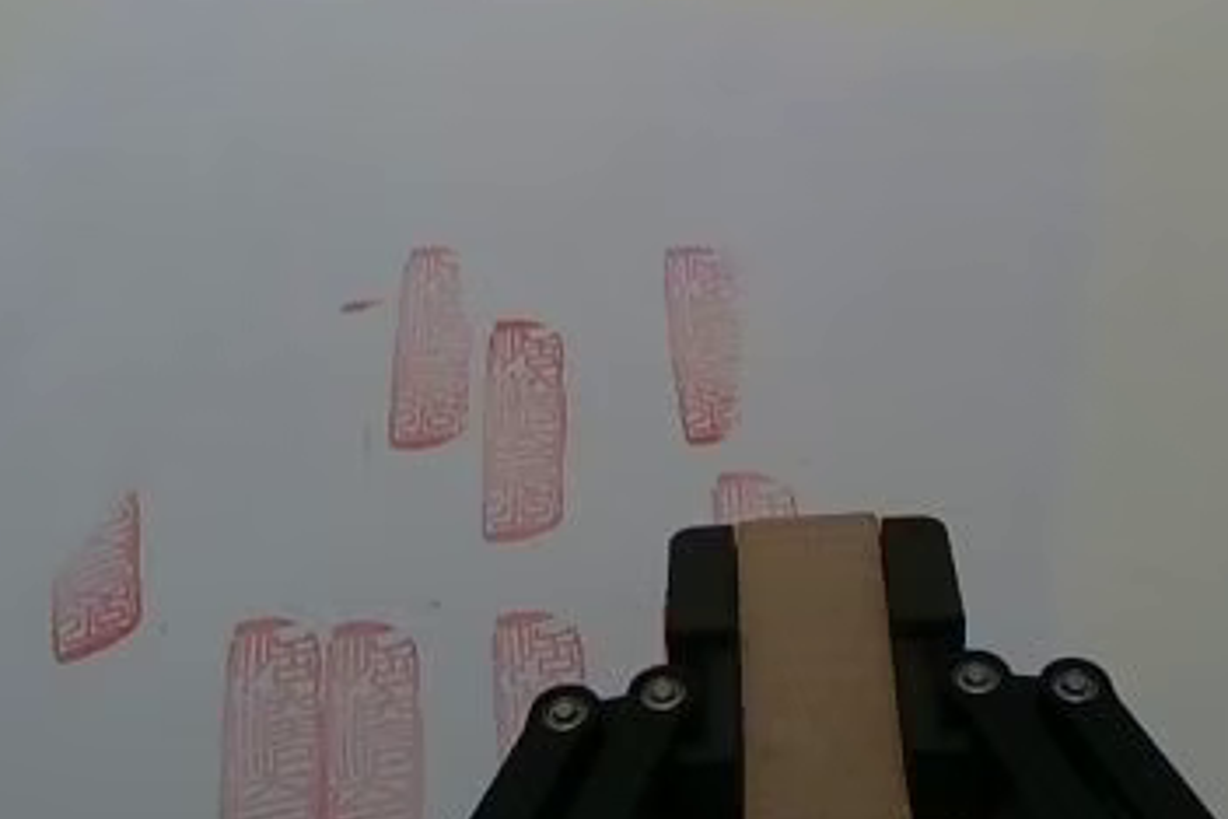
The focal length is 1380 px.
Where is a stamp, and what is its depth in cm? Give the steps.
Location: (820, 684)
Opposite edges: (743, 687), (893, 679)
Size in the image = √((893 - 743)² + (687 - 679)²) = 150 px
True size ≈ 1.7 cm
Depth = focal length × true size / size in the image = 1380 × 1.7 / 150 = 15.6 cm
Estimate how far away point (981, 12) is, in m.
0.287
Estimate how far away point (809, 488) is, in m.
0.208
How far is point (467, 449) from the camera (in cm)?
20.9
